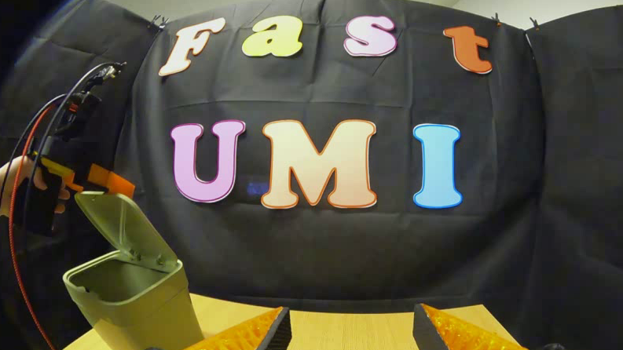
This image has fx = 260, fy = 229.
From this vantage point, how far off is the spot at <548, 303>?
The distance between the camera and the spot at <548, 303> comes out to 53.0 cm.
Tell me how far it is between the spot at <227, 164> and the spot at <511, 235>.
The direct distance between the spot at <227, 164> and the spot at <511, 235> works out to 101.2 cm.
is the spot at <525, 182> closer than 51 cm to the camera
No.
Please give distance of the spot at <525, 182> from the spot at <415, 110>.
In the real scene, the spot at <525, 182> and the spot at <415, 110> are separated by 49.6 cm, point to point.
Could you estimate how far the spot at <227, 164> is from the camera?
The depth of the spot at <227, 164> is 78.9 cm.
What's the z-distance of the spot at <503, 221> from the camera?
In this image, the depth of the spot at <503, 221> is roughly 70.8 cm.
